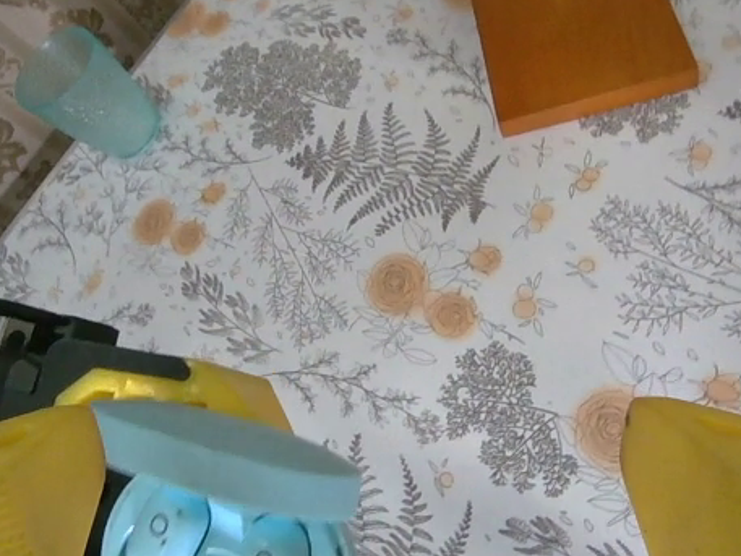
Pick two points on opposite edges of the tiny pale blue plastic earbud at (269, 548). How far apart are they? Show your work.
Real size ≈ 1.4 cm
Opposite edges: (244, 548), (310, 548)
Size in the image = 310 - 244 = 66 px
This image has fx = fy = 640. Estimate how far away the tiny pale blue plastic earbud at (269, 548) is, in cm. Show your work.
Distance from the camera = focal length · real size / size in the image = 640 · 1.4 / 66 = 13.6 cm
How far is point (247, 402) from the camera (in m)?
0.16
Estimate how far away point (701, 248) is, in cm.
33.9
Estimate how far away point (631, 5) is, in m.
0.41
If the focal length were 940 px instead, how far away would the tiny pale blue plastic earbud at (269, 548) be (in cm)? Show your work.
Distance from the camera = focal length · real size / size in the image = 940 · 1.4 / 66 = 19.9 cm
